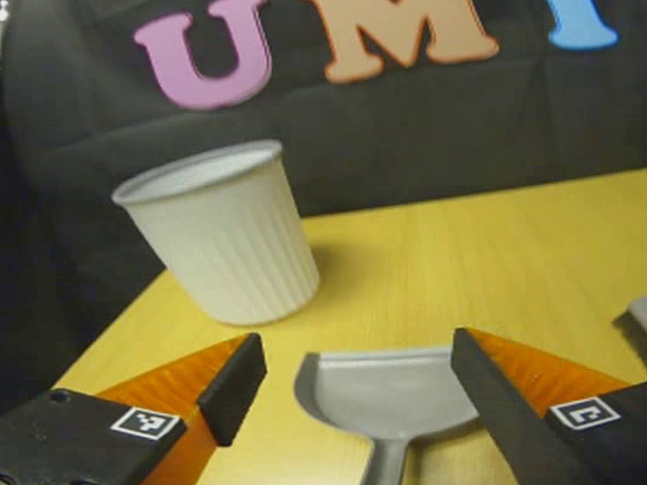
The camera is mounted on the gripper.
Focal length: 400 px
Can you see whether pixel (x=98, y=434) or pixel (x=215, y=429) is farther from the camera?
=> Pixel (x=215, y=429).
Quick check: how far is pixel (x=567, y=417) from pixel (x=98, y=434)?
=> Approx. 116 mm.
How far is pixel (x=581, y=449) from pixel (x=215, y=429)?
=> Approx. 107 mm.
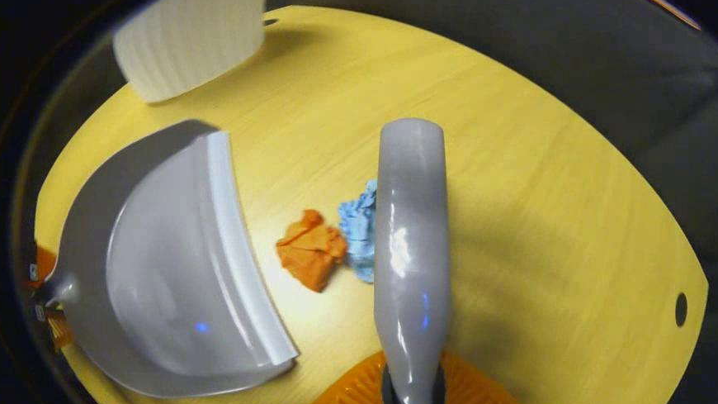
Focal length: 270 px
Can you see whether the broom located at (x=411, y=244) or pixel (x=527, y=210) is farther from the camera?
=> Pixel (x=527, y=210).
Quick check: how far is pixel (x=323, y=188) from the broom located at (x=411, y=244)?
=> Approx. 93 mm.
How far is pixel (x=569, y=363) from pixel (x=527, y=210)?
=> Approx. 133 mm.
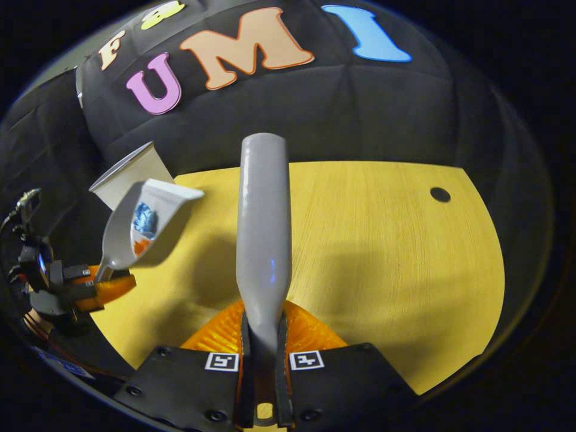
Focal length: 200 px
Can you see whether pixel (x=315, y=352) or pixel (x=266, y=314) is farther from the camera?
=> Pixel (x=266, y=314).
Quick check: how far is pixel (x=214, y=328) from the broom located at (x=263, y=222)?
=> Approx. 69 mm.
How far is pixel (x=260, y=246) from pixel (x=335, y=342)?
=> Approx. 67 mm.
